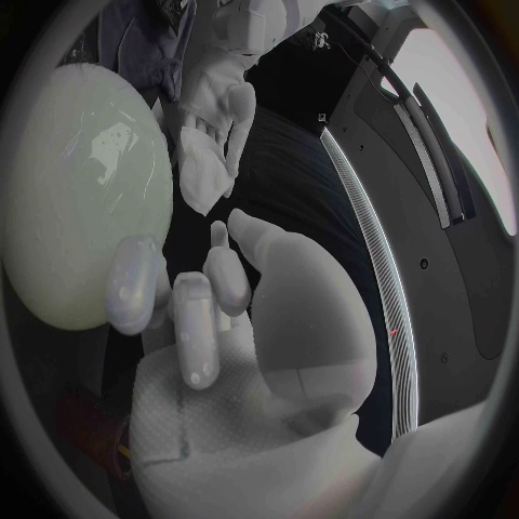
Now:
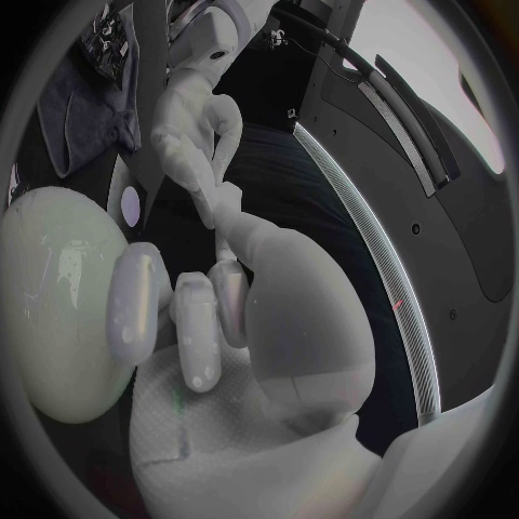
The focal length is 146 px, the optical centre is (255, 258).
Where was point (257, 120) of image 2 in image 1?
[287, 115]
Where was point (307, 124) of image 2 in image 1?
[335, 133]
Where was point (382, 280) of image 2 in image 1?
[381, 304]
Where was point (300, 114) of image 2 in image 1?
[330, 120]
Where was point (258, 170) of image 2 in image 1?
[281, 162]
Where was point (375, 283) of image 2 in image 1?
[375, 305]
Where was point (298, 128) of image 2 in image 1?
[326, 134]
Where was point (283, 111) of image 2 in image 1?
[314, 113]
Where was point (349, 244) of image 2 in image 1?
[357, 260]
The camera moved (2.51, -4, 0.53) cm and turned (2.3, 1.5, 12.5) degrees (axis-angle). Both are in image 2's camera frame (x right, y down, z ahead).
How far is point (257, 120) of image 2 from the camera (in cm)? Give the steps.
In image 1: (287, 115)
Lens distortion: too large to triangulate
Depth ≈ 193.9 cm
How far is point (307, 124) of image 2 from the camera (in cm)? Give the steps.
In image 1: (335, 133)
Lens distortion: too large to triangulate
Depth ≈ 187.6 cm
